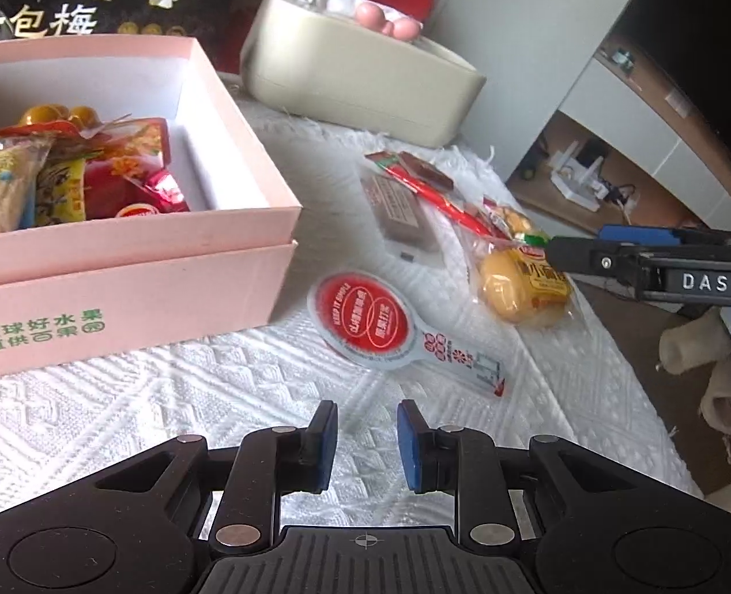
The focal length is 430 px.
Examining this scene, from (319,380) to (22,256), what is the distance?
13.3cm

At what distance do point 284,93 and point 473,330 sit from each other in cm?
25.8

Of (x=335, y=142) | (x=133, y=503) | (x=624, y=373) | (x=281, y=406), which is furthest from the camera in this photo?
(x=335, y=142)

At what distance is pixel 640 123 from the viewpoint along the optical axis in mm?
1112

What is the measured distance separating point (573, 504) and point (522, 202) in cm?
136.9

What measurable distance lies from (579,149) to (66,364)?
1832mm

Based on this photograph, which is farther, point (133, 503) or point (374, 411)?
point (374, 411)

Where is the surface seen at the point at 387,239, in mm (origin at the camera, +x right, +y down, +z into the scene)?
(14, -39, 286)

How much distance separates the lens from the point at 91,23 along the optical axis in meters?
0.231

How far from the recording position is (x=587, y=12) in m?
0.816

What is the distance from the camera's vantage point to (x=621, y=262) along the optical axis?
16.7 centimetres

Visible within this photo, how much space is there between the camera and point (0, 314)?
103 mm

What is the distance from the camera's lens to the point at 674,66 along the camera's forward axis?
1.043m

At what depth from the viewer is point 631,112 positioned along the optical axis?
3.539ft

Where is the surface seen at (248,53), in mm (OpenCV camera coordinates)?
(-106, -222, 338)

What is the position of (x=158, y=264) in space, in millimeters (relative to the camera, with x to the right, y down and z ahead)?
(-69, -11, 132)

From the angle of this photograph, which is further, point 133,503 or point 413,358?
point 413,358

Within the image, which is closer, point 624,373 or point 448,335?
point 448,335

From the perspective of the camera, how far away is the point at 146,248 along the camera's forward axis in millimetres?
125

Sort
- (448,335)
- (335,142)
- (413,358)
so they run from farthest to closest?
(335,142) > (448,335) > (413,358)

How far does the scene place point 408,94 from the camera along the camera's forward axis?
0.379m

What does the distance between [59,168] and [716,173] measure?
83.87 inches

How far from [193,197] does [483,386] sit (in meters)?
0.198
